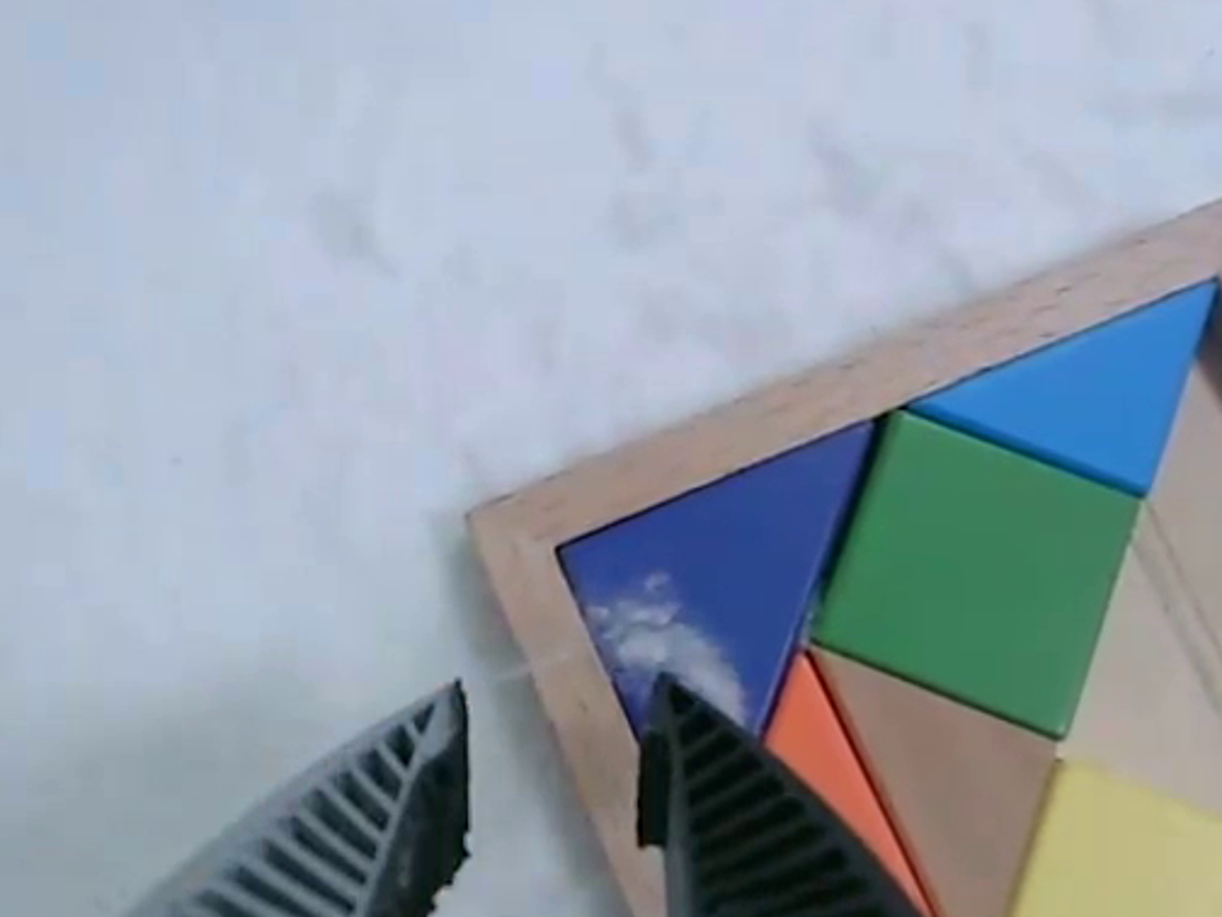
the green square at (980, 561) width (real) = 35 mm
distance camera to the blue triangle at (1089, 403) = 152 mm
